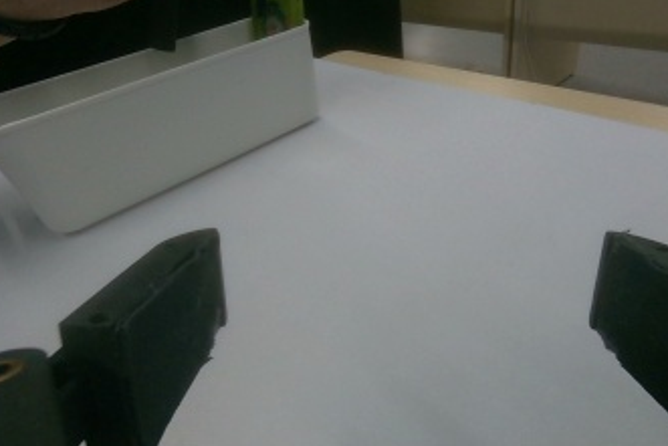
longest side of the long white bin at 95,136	25.8 cm
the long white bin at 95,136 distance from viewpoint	32.0 cm
